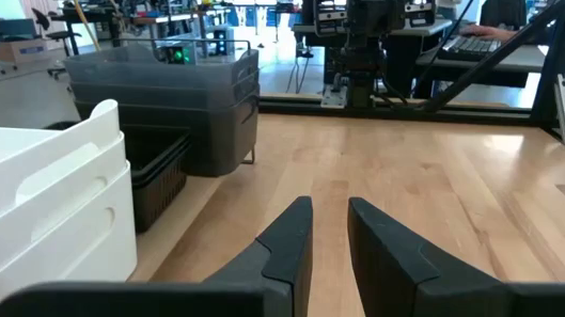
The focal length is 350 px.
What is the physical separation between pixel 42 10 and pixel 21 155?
5950mm

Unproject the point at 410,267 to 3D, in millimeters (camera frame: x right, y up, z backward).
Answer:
(24, -20, -62)

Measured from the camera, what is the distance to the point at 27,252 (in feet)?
0.536

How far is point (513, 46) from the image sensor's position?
0.620 metres

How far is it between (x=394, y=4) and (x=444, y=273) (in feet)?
1.647

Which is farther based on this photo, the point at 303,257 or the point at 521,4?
the point at 521,4

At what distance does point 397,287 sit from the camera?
0.065 m

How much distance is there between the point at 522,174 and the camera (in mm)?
480

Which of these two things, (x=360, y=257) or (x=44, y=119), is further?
(x=44, y=119)

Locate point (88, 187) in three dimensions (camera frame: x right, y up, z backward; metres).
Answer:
(-0.111, -0.016, -0.202)

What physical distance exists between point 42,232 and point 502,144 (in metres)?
0.650

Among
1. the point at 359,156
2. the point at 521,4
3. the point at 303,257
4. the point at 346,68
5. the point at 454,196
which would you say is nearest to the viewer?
the point at 303,257

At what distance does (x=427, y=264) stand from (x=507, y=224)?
0.390 metres

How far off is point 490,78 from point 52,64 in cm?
571.8

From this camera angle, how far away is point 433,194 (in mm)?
438

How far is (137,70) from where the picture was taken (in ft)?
1.231

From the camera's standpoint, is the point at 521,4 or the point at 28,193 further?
the point at 521,4

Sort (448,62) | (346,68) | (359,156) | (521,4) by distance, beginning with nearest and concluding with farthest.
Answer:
(359,156), (346,68), (448,62), (521,4)

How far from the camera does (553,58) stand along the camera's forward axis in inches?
23.61

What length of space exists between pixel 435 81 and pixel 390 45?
0.553 ft

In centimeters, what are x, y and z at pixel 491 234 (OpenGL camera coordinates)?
(22.6, -8.2, -36.1)

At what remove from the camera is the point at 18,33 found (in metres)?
4.942

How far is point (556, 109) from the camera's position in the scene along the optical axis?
61.7 cm
